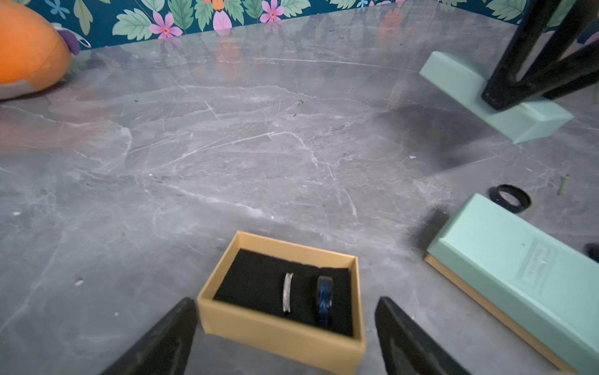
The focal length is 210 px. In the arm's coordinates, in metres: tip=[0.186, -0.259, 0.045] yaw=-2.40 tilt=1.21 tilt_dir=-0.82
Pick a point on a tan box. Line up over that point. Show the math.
Tan box: pixel (323, 349)
Spot straight below the gripper: (290, 316)
Gap right in the image ~ 0.016 m
Gap up in the image ~ -0.012 m
Image right, in the arm's axes = (cos(yaw), sin(yaw)) = (cos(-2.40), sin(-2.40)) = (-0.737, -0.675)
Image up, in the arm's axes = (-sin(yaw), cos(yaw)) = (0.675, -0.737)
Move = gap right * image right + gap up * image up = 0.016 * (-0.737, -0.675) + (-0.012) * (0.675, -0.737) = (-0.020, -0.002) m
Goal = tip + move = (0.186, -0.259) + (-0.020, -0.002) = (0.166, -0.261) m
Distance to move = sqrt((-0.020)**2 + (-0.002)**2) = 0.02010 m
Lined up to begin with (within 0.02 m)? 0.02010 >= 0.02, so no
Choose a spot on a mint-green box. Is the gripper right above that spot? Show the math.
Mint-green box: pixel (535, 277)
Spot straight below the gripper: (290, 316)
Gap right in the image ~ 0.130 m
Gap up in the image ~ 0.016 m
Image right, in the arm's axes = (cos(yaw), sin(yaw)) = (cos(-2.40), sin(-2.40)) = (-0.737, -0.675)
Image up, in the arm's axes = (-sin(yaw), cos(yaw)) = (0.675, -0.737)
Move = gap right * image right + gap up * image up = 0.130 * (-0.737, -0.675) + 0.016 * (0.675, -0.737) = (-0.085, -0.100) m
Goal = tip + move = (0.186, -0.259) + (-0.085, -0.100) = (0.101, -0.359) m
Distance to move = sqrt((-0.085)**2 + (-0.100)**2) = 0.131 m
Lined up (within 0.02 m)? 0.131 >= 0.02, so no
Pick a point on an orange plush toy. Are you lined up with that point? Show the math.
Orange plush toy: pixel (42, 51)
Spot straight below the gripper: (290, 316)
Gap right in the image ~ -0.317 m
Gap up in the image ~ 0.278 m
Image right, in the arm's axes = (cos(yaw), sin(yaw)) = (cos(-2.40), sin(-2.40)) = (-0.737, -0.675)
Image up, in the arm's axes = (-sin(yaw), cos(yaw)) = (0.675, -0.737)
Move = gap right * image right + gap up * image up = -0.317 * (-0.737, -0.675) + 0.278 * (0.675, -0.737) = (0.421, 0.009) m
Goal = tip + move = (0.186, -0.259) + (0.421, 0.009) = (0.607, -0.250) m
Distance to move = sqrt(0.421**2 + 0.009**2) = 0.421 m
Lined up (within 0.02 m)? 0.421 >= 0.02, so no
